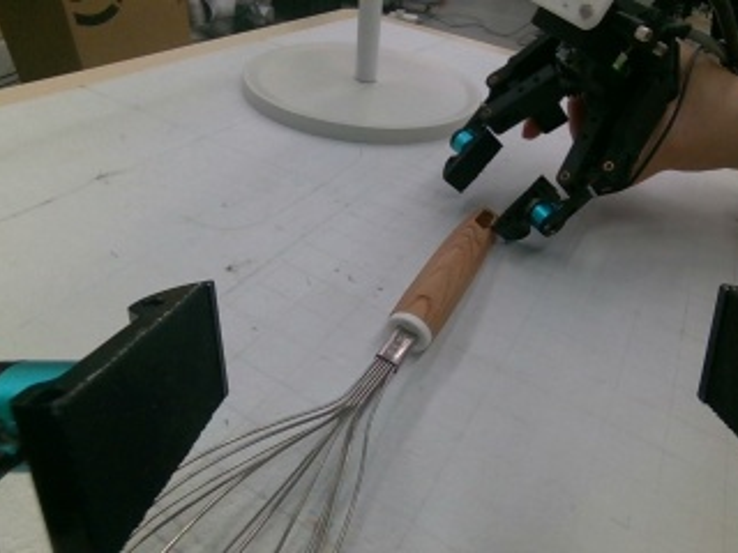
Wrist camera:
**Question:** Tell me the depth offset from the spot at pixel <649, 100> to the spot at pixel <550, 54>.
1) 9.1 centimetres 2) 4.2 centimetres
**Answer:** 2

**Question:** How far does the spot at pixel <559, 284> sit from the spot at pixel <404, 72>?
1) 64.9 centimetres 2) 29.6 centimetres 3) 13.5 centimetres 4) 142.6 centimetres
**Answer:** 2

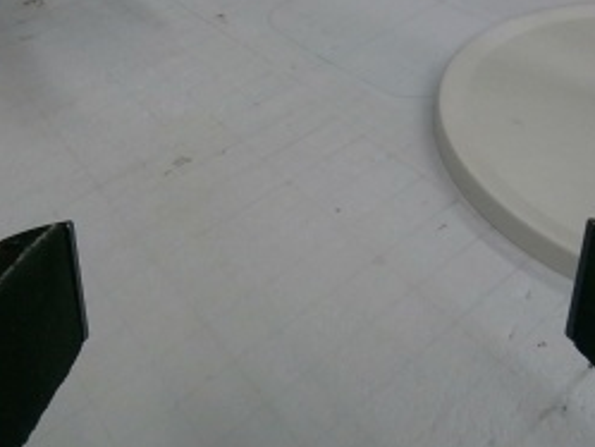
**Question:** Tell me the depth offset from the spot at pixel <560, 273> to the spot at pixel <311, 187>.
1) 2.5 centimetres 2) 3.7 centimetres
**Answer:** 2

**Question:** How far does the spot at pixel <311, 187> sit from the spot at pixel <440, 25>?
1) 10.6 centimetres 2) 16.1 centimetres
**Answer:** 2

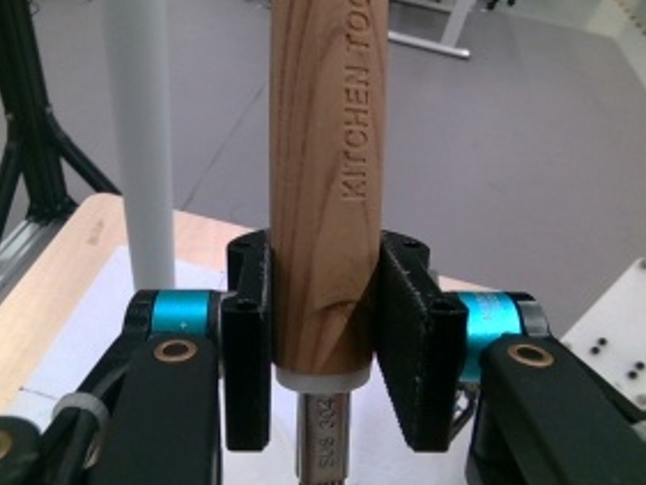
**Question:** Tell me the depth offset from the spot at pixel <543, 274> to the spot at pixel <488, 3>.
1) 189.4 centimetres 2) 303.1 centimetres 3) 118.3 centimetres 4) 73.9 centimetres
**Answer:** 1

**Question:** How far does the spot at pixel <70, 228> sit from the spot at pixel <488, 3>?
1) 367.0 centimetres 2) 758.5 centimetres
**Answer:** 1

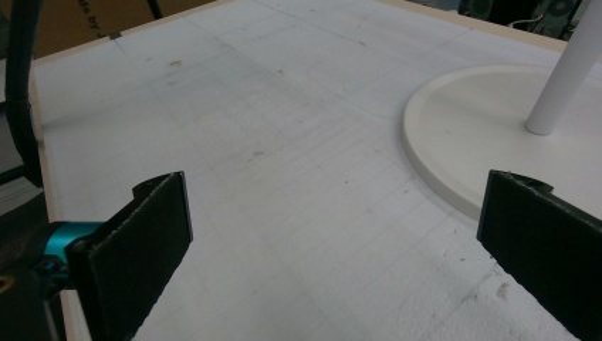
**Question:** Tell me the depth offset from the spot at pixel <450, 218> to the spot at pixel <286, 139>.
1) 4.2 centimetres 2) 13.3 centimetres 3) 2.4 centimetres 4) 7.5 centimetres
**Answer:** 4

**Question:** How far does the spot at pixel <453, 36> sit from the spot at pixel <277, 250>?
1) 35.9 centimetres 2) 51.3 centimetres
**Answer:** 1

